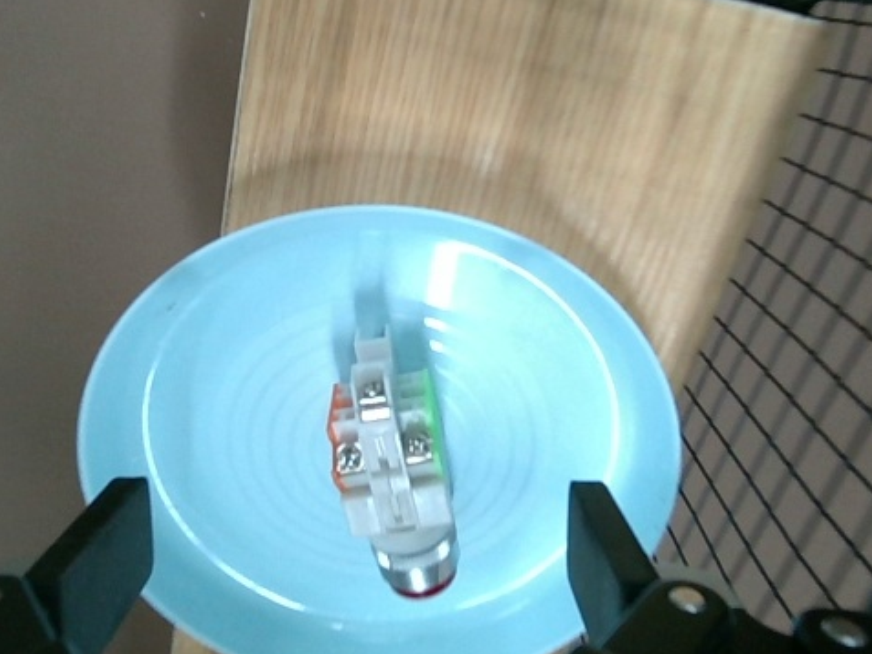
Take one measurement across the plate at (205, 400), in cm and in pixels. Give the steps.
Physical size ~ 17.9 cm
Edge pixels: (79, 444), (677, 444)
Size in the image = 677 - 79 = 598 px
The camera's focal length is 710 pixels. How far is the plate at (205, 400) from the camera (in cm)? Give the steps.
Distance = focal length * physical size / size in the image = 710 * 17.9 / 598 = 21.3 cm
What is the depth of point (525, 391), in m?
0.227
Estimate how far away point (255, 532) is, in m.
0.248
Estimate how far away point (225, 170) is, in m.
0.364
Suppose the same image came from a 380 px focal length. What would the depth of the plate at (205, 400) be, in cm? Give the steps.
Distance = focal length * physical size / size in the image = 380 * 17.9 / 598 = 11.4 cm
